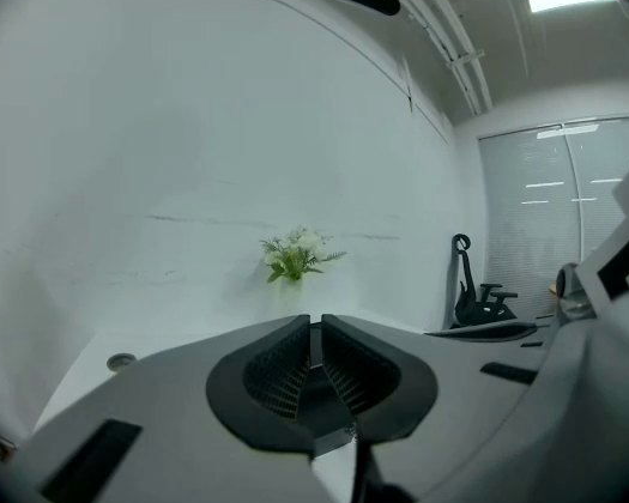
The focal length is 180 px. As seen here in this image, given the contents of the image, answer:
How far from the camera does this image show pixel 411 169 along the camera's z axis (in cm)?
95.7

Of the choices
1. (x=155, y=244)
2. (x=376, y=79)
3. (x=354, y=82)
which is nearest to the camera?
(x=155, y=244)

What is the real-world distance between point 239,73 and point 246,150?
0.876ft

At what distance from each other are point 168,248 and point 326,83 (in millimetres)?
808

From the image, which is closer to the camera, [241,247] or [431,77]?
[241,247]

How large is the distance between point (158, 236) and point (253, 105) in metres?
0.441

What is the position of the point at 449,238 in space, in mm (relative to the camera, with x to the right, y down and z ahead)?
(1284, -93, 1484)

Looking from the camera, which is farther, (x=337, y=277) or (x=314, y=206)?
(x=337, y=277)

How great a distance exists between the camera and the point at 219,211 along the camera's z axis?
415 mm

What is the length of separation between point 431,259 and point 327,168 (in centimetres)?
109.7

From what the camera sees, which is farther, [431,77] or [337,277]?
[431,77]

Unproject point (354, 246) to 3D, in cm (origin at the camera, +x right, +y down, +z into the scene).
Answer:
(15.5, -2.0, 70.1)

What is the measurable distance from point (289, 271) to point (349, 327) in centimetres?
33.7

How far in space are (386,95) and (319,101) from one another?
0.594 meters

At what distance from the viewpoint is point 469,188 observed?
1714 mm

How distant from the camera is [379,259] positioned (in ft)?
2.645

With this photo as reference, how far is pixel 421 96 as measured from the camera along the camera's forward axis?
115.0cm

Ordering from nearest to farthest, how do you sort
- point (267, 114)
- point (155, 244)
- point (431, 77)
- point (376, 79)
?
1. point (155, 244)
2. point (267, 114)
3. point (376, 79)
4. point (431, 77)

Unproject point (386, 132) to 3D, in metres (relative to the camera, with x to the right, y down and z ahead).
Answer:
(0.383, -0.622, 0.794)

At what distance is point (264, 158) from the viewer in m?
0.462

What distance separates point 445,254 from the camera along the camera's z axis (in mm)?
1409

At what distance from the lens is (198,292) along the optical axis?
1.325 feet

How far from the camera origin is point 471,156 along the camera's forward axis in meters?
1.617
